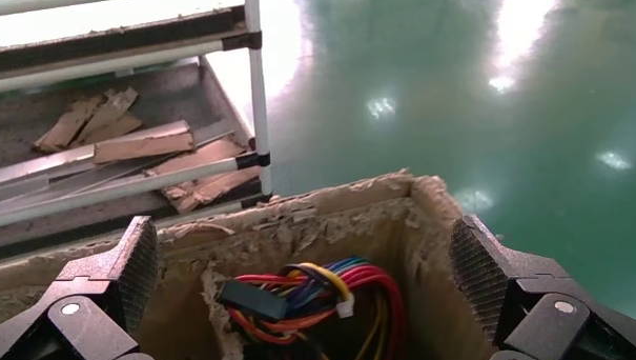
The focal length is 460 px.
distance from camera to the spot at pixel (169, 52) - 78 cm.
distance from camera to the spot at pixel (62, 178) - 104 cm.
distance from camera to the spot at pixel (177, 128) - 121 cm.
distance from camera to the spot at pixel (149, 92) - 137 cm.
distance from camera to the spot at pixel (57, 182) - 103 cm.
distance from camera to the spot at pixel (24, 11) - 68 cm.
